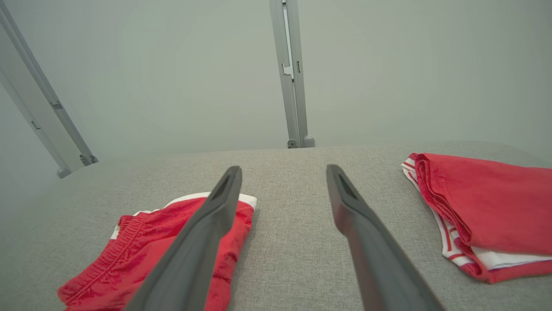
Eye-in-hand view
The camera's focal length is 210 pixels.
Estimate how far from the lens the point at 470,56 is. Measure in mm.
Maybe 576 mm.

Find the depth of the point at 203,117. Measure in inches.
Somewhere near 32.5 in.

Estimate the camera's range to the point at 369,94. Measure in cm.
68.1 cm.

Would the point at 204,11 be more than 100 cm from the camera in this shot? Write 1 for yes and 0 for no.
0

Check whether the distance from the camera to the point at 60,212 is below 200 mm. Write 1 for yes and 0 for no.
0

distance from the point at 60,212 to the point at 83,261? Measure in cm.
That's roughly 18.4 cm.

